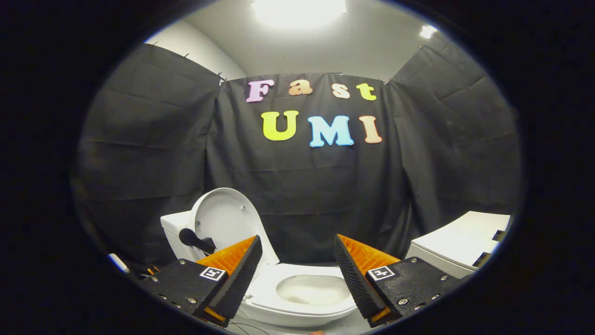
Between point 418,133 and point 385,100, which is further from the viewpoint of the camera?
point 385,100

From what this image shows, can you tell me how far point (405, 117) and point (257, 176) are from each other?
4.780ft

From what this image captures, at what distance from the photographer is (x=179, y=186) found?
2.890ft

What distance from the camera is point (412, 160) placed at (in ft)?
3.291

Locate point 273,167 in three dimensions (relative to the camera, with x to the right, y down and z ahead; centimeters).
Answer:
(-24.2, -5.7, 121.9)

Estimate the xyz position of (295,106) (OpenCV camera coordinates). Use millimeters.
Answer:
(-72, -740, 1327)

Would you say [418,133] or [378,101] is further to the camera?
[378,101]

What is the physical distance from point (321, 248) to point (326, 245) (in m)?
0.042

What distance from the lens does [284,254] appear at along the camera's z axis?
112.3 cm

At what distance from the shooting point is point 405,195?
1.137m

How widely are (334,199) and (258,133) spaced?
0.910m

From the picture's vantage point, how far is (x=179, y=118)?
86.3 cm

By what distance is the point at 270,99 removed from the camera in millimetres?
1324

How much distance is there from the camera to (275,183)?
1203mm

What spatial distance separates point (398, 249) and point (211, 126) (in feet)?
7.128

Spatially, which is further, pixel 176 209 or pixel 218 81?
pixel 218 81

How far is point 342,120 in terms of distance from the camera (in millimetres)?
1299
